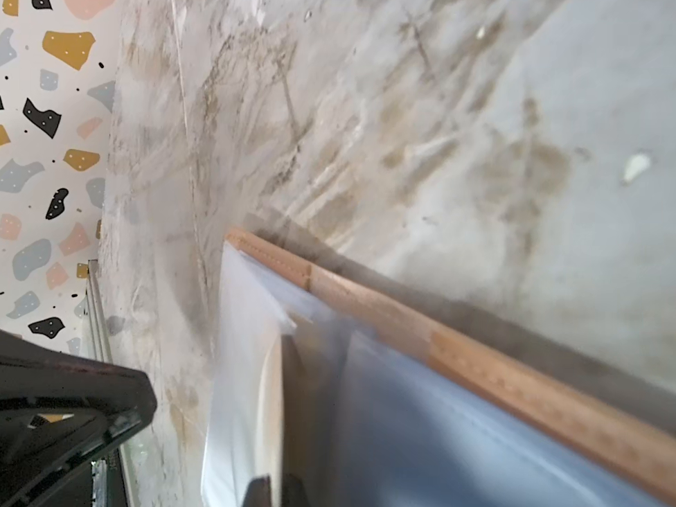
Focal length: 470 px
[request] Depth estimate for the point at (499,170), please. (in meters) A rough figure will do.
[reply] 0.08 m
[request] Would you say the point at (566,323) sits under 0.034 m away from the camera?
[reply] no
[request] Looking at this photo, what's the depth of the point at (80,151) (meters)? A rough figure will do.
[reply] 0.54 m
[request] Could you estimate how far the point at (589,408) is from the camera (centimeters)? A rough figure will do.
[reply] 7 cm
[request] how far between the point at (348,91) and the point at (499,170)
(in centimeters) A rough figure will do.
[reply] 5 cm
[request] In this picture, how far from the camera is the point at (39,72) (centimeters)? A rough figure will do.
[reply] 49 cm
